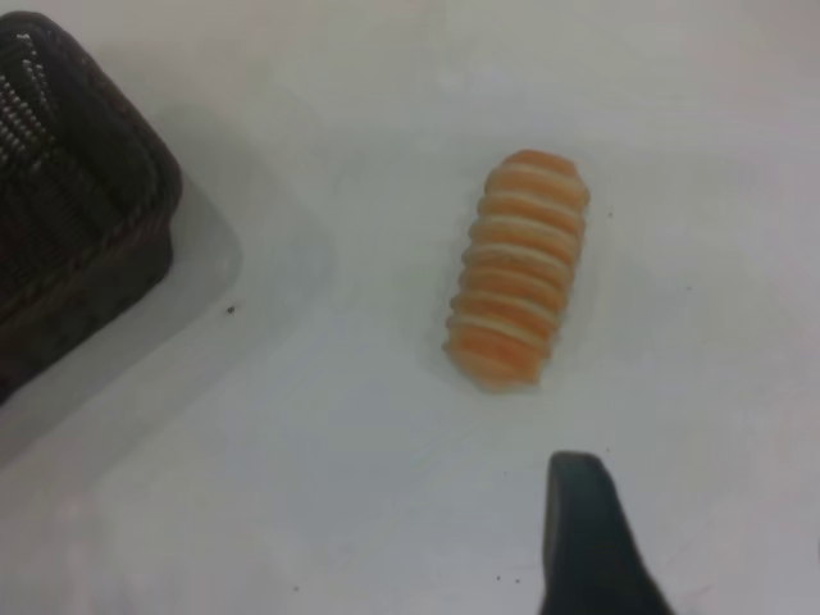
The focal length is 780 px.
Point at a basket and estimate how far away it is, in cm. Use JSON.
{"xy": [90, 178], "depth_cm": 51.5}
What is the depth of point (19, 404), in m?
0.473
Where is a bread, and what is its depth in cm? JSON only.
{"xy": [519, 259], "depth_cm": 42.0}
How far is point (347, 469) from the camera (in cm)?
43.0
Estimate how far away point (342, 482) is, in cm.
42.7
